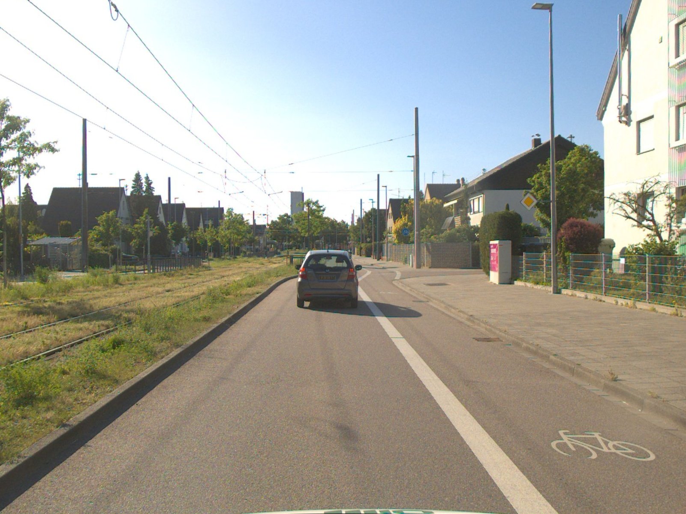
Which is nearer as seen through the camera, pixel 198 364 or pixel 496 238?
pixel 198 364

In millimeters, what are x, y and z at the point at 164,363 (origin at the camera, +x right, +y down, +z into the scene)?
(-2359, 1347, 9170)

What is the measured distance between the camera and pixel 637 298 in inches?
677

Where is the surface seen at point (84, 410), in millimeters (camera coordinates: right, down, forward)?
(-2386, 1356, 6393)

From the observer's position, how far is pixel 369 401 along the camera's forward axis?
7406 millimetres

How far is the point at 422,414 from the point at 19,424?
3677 millimetres

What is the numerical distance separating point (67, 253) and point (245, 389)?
54.6 meters

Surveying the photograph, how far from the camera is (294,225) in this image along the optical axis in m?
67.1

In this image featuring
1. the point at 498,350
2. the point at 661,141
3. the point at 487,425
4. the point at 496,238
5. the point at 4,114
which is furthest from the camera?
the point at 496,238

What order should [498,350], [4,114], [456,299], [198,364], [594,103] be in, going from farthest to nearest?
[594,103] > [4,114] > [456,299] > [498,350] > [198,364]

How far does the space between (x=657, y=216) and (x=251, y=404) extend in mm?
18768

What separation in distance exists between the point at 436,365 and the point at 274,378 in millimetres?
2451

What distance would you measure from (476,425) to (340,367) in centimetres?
343

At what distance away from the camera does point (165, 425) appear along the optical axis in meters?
6.33

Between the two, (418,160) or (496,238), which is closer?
(496,238)

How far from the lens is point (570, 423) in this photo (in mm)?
6542

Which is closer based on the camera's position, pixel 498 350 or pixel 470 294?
pixel 498 350

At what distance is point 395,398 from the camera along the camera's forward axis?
24.8 ft

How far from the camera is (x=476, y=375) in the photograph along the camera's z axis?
9.14 metres

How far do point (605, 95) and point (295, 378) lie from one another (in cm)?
2643

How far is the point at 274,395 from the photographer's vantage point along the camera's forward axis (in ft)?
25.0

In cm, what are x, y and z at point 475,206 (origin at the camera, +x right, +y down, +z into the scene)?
(1125, -407, 5864)

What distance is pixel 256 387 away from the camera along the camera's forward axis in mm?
7985
